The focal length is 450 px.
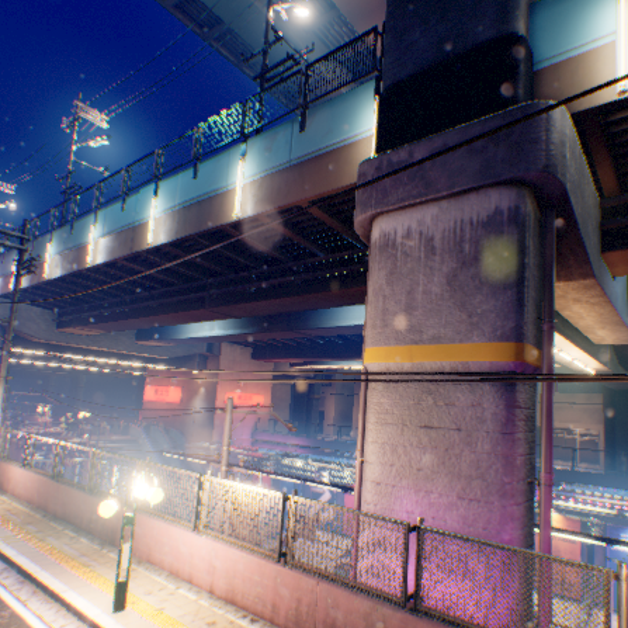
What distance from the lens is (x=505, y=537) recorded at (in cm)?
675

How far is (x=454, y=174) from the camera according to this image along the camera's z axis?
858 centimetres

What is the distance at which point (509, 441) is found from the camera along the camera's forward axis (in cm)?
706

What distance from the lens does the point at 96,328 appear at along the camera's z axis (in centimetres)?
2939

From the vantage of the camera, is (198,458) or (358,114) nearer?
(358,114)

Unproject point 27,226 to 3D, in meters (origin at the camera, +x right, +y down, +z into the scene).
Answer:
(-10.55, -3.12, 17.85)

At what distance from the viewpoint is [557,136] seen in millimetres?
7728

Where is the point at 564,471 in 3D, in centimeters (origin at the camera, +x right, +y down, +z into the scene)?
(1454, 914, 2437)

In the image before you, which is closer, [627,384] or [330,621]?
[330,621]

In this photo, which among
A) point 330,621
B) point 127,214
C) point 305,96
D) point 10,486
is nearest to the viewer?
point 330,621

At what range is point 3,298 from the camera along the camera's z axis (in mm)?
29506

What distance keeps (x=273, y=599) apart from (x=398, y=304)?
19.3ft

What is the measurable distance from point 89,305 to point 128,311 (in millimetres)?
4271

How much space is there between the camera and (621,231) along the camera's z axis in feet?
33.5

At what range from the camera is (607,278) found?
1111 cm

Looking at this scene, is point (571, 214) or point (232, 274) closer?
point (571, 214)

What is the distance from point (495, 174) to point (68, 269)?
20864 mm

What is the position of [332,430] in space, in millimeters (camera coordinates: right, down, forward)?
(2658, 16411, 61367)

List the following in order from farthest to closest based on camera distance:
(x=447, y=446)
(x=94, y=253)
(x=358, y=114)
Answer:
1. (x=94, y=253)
2. (x=358, y=114)
3. (x=447, y=446)

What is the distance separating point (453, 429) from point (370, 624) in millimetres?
3366

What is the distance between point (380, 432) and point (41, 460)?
37.6 m

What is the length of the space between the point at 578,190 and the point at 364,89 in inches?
231

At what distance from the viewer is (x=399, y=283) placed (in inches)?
354
